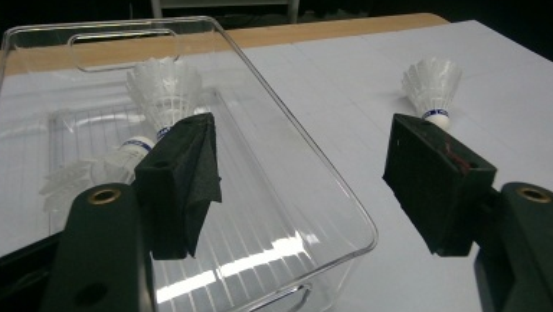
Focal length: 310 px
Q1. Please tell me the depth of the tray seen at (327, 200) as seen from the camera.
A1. The tray seen at (327, 200) sits about 6.9 inches away.

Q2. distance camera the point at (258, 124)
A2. It's 10.0 inches away.

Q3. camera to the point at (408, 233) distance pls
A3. It's 9.2 inches away.

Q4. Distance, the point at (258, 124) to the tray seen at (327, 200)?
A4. It comes to 4.0 inches.

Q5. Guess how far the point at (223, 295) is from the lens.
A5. Estimated at 7.4 inches.

